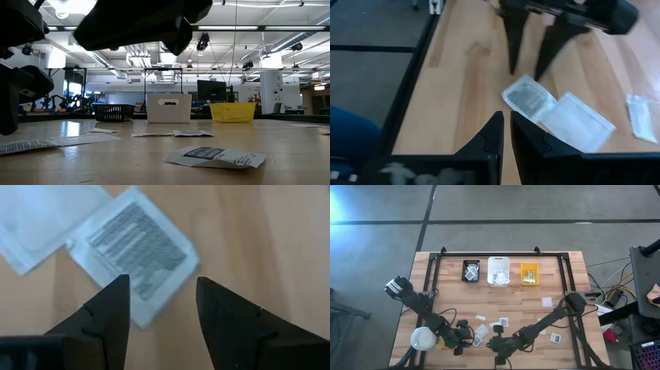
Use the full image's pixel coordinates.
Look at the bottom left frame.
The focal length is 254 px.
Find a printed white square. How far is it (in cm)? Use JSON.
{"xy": [136, 252], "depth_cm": 12.8}
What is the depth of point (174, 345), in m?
0.12
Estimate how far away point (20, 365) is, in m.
0.04
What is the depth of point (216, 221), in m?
0.15
